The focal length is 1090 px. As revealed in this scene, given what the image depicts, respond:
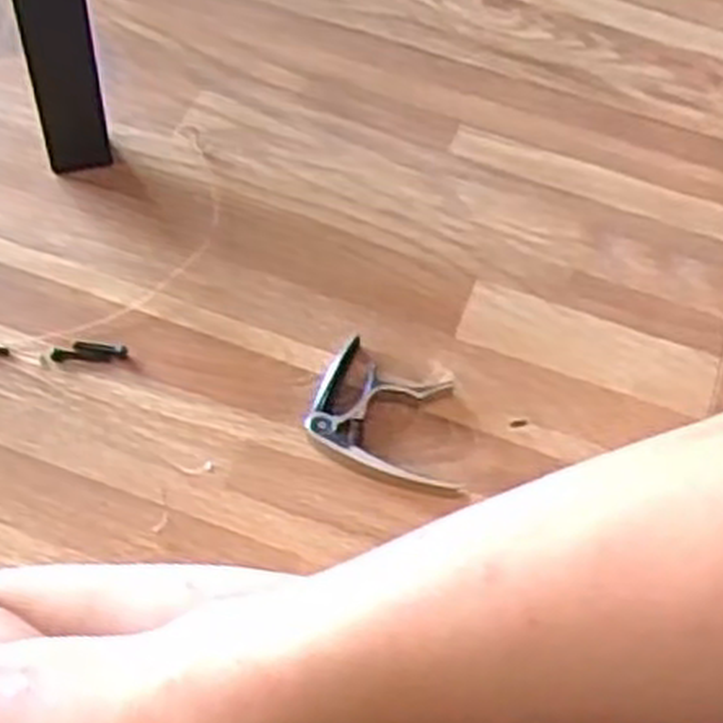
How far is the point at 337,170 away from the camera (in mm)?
677

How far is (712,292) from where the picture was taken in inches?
25.58

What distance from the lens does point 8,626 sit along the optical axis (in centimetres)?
36.9

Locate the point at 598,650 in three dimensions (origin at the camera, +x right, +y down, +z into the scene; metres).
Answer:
(0.055, 0.067, 0.251)

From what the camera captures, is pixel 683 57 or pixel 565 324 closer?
pixel 565 324

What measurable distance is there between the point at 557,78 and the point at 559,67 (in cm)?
1.1

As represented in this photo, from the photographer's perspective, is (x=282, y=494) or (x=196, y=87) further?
(x=196, y=87)

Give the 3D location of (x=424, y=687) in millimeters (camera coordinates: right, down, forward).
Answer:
(15, 77, 254)

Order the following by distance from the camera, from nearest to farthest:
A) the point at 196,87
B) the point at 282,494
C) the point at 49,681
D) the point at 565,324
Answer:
the point at 49,681, the point at 282,494, the point at 565,324, the point at 196,87

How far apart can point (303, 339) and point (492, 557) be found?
0.36 m

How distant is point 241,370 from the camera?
1.948ft

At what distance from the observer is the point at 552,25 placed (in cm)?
76.0

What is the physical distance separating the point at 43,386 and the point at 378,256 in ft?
0.67

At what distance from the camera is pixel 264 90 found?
705 mm

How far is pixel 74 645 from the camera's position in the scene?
0.939 feet

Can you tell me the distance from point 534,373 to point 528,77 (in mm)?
231

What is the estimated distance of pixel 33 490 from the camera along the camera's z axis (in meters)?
0.54

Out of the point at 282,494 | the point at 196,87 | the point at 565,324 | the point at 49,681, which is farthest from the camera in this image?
the point at 196,87

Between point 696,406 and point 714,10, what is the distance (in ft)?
1.09

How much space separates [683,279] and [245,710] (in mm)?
478

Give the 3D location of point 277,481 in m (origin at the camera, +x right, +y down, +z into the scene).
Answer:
(-0.043, 0.061, 0.557)

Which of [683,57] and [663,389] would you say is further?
[683,57]

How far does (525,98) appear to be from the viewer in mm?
724
